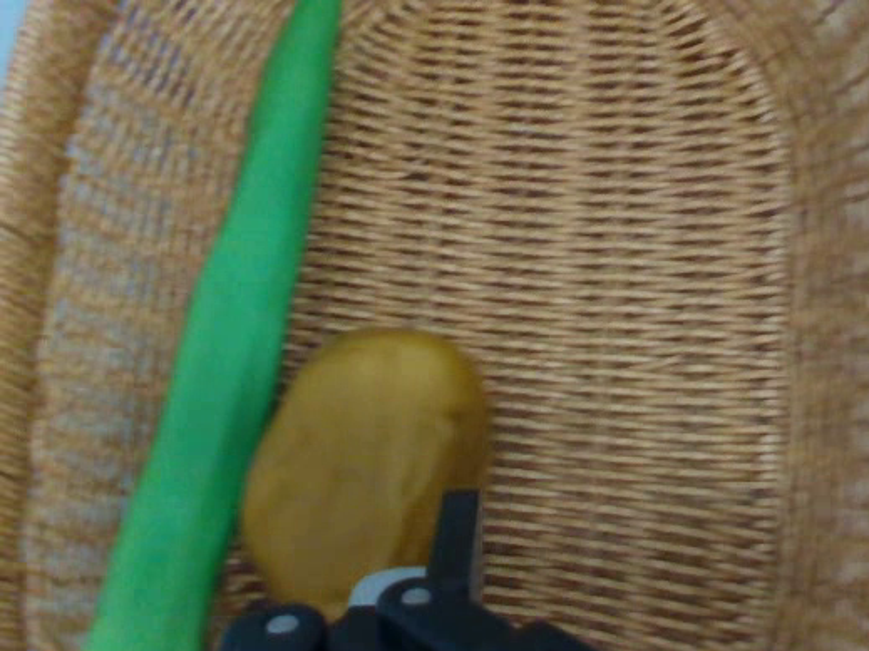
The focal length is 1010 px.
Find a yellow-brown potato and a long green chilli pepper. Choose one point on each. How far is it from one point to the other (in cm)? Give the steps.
Yellow-brown potato: at (360, 461), depth ≈ 26.7 cm
Long green chilli pepper: at (210, 402), depth ≈ 28.6 cm
Gap in the image plane ≈ 4.8 cm
Depth gap = 28.6 − 26.7 = 1.9 cm
Total distance = √(gap in the image plane² + depth gap²) = √(4.8² + 1.9²) = 5.2 cm
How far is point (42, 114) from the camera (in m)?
0.285
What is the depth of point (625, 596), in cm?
29.5
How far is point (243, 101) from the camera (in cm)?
33.4
